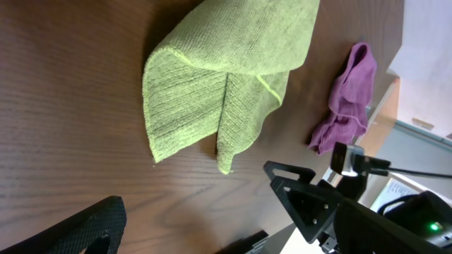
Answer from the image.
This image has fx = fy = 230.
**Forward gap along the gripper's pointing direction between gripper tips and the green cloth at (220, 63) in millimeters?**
118 mm

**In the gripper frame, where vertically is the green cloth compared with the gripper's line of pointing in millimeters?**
up by 37 mm

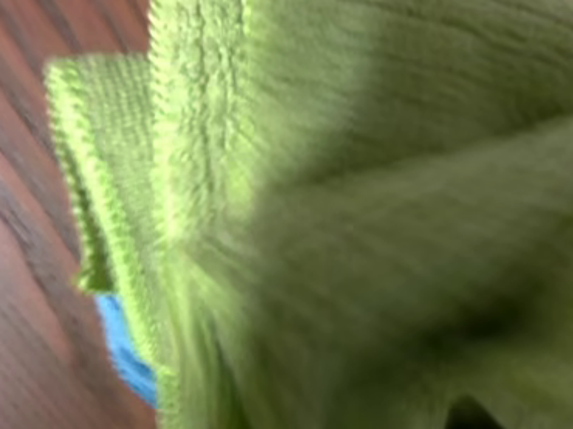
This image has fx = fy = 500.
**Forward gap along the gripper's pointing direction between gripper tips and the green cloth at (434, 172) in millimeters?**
113 mm

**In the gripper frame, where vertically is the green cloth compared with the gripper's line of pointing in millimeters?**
up by 12 mm

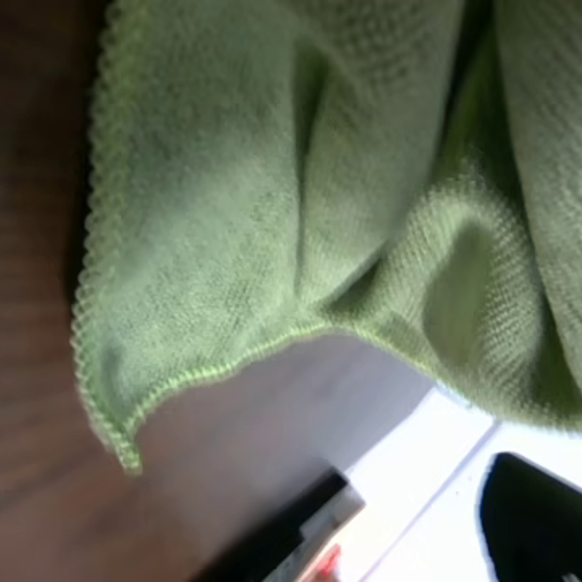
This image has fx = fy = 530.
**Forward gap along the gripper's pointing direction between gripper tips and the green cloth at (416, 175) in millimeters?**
38 mm

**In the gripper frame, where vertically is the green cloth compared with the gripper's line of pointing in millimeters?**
up by 46 mm

